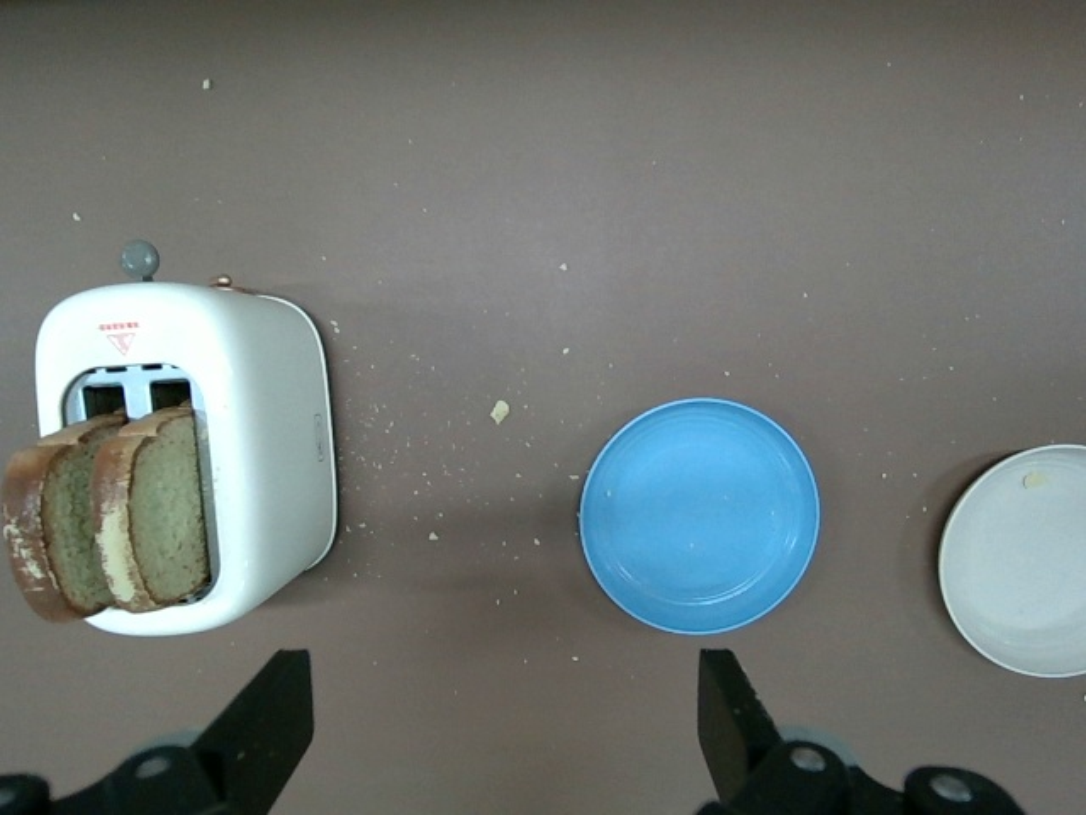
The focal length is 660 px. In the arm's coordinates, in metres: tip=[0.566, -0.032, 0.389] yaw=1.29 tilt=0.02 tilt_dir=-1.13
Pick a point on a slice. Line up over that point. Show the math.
Slice: pixel (46, 476)
Spot straight below the gripper: (545, 439)
Gap right in the image: about -0.251 m
Gap up in the image: about 0.018 m (as if seen from straight overhead; perspective puts the point's pixel below the landing spot)
Image right, in the arm's axes = (cos(yaw), sin(yaw)) = (cos(1.29), sin(1.29)) = (0.277, 0.961)
Image up, in the arm's axes = (-sin(yaw), cos(yaw)) = (-0.961, 0.277)
Move = gap right * image right + gap up * image up = -0.251 * (0.277, 0.961) + 0.018 * (-0.961, 0.277) = (-0.087, -0.236) m
New position = tip + move = (0.566, -0.032) + (-0.087, -0.236) = (0.479, -0.268) m
Length of the move = sqrt((-0.087)^2 + (-0.236)^2) = 0.252 m
Already lined up (within 0.02 m)? 0.252 >= 0.02, so no
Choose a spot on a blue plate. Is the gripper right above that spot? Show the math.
Blue plate: pixel (699, 501)
Spot straight below the gripper: (545, 439)
Gap right in the image: about 0.130 m
Gap up in the image: about -0.054 m
Image right, in the arm's axes = (cos(yaw), sin(yaw)) = (cos(1.29), sin(1.29)) = (0.277, 0.961)
Image up, in the arm's axes = (-sin(yaw), cos(yaw)) = (-0.961, 0.277)
Move = gap right * image right + gap up * image up = 0.130 * (0.277, 0.961) + (-0.054) * (-0.961, 0.277) = (0.088, 0.110) m
New position = tip + move = (0.566, -0.032) + (0.088, 0.110) = (0.654, 0.078) m
Length of the move = sqrt(0.088^2 + 0.110^2) = 0.141 m
Lined up (within 0.02 m)? 0.141 >= 0.02, so no
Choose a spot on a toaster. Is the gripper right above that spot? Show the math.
Toaster: pixel (145, 347)
Spot straight below the gripper: (545, 439)
Gap right in the image: about -0.236 m
Gap up in the image: about 0.084 m
Image right, in the arm's axes = (cos(yaw), sin(yaw)) = (cos(1.29), sin(1.29)) = (0.277, 0.961)
Image up, in the arm's axes = (-sin(yaw), cos(yaw)) = (-0.961, 0.277)
Move = gap right * image right + gap up * image up = -0.236 * (0.277, 0.961) + 0.084 * (-0.961, 0.277) = (-0.146, -0.204) m
New position = tip + move = (0.566, -0.032) + (-0.146, -0.204) = (0.420, -0.236) m
Length of the move = sqrt((-0.146)^2 + (-0.204)^2) = 0.251 m
Lined up (within 0.02 m)? 0.251 >= 0.02, so no
